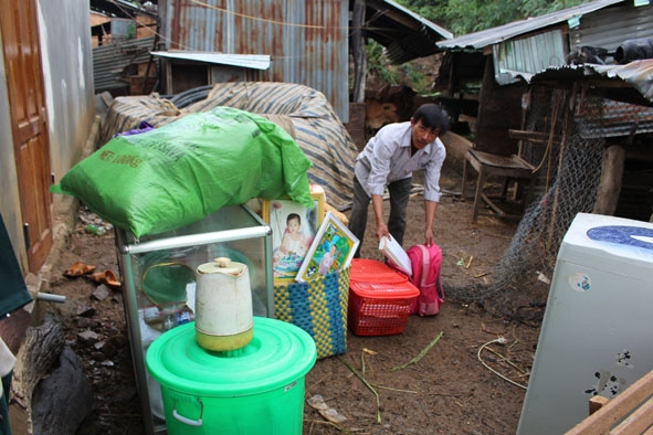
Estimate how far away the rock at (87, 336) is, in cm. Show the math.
Edges: (77, 333), (99, 339)
Real span ≈ 14.6 cm
Span in pixels = √((99 - 77)² + (339 - 333)²) = 23 px
Focal length ≈ 520 px
Distance = focal length × real span / span in pixels = 520 × 14.6 / 23 = 330.1 cm
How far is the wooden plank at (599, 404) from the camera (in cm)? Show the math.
Edges: (589, 413), (609, 399)
Real span ≈ 8.6 cm
Span in pixels = √((609 - 589)² + (413 - 399)²) = 24 px
Distance = focal length × real span / span in pixels = 520 × 8.6 / 24 = 186.3 cm
